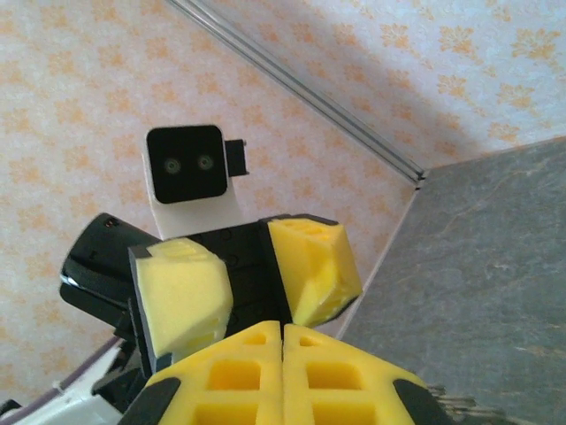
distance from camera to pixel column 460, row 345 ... 46.5 cm
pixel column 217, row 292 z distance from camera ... 11.6 cm
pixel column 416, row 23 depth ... 49.0 cm
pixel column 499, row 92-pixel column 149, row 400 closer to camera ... pixel column 149, row 400
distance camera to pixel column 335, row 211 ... 83.1 cm
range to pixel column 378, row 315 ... 65.7 cm
